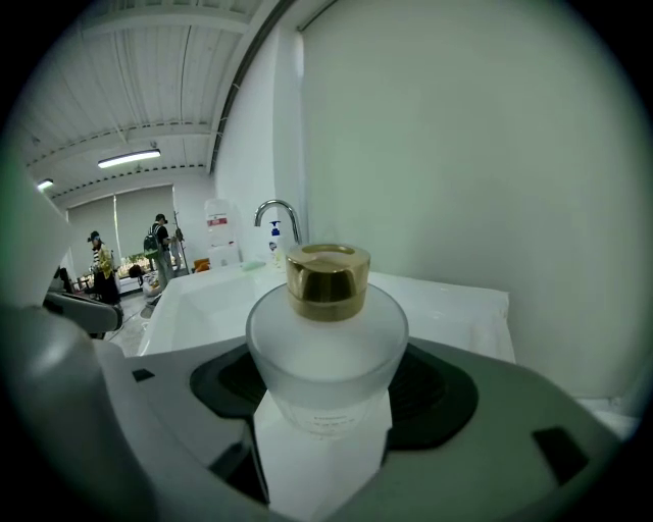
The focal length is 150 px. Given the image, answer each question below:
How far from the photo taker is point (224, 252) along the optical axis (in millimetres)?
1394

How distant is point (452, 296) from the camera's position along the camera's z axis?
10.40 inches

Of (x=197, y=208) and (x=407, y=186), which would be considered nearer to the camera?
(x=407, y=186)

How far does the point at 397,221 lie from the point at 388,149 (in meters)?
0.231

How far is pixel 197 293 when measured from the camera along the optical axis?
1.623 ft

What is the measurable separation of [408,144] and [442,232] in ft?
0.886

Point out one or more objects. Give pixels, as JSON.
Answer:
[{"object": "frosted glass bottle", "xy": [328, 351]}]

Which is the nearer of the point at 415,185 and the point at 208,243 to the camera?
the point at 415,185

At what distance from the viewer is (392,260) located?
46.5 cm

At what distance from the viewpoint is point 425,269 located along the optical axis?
39.1 cm

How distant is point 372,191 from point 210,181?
4.863 metres

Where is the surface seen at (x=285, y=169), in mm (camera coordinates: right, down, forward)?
(-200, -441, 656)

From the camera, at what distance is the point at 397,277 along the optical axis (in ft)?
1.201

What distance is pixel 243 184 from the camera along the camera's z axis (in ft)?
3.355

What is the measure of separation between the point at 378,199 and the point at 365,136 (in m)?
0.234

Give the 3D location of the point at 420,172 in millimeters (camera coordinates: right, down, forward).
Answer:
(255, -243, 346)

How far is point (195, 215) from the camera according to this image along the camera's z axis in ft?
10.760

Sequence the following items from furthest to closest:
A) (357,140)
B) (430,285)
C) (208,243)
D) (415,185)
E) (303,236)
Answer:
(208,243) > (303,236) > (357,140) > (415,185) > (430,285)
